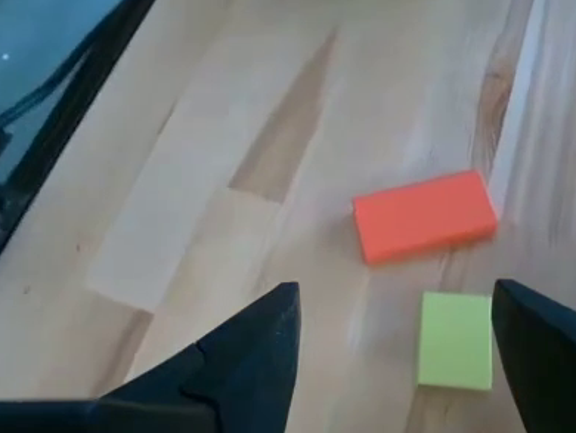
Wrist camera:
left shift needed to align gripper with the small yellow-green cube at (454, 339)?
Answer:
nope
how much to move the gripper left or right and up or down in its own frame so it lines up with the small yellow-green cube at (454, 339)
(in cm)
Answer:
Move the gripper 2.8 cm to the right and 5.6 cm down.
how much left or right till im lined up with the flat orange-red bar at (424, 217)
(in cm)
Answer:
Best guess: 2.0 cm to the right.
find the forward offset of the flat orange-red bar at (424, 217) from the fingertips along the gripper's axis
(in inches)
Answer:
Something like 4.1 in.
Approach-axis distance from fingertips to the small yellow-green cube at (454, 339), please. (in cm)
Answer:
6.5 cm in the pointing direction.
